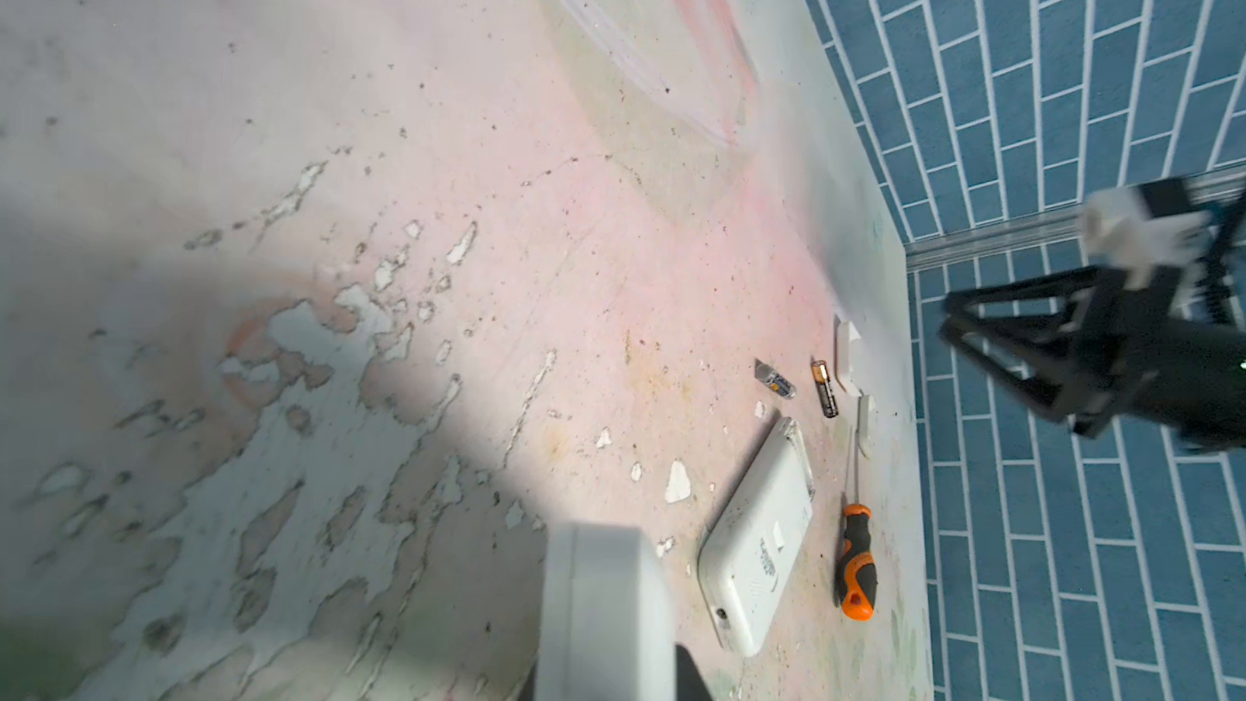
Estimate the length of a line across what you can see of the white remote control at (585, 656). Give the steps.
Physical size ~ 1.9 cm
Edges: (536, 656), (675, 656)
Apparent size = 675 - 536 = 139 px
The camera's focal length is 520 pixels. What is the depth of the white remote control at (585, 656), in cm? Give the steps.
Distance from the camera = focal length * physical size / apparent size = 520 * 1.9 / 139 = 7.1 cm
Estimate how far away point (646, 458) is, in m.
0.21
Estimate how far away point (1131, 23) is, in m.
0.51
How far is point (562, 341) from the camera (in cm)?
18.3
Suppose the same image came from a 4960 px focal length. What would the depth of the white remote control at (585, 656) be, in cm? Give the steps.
Distance from the camera = focal length * physical size / apparent size = 4960 * 1.9 / 139 = 67.8 cm
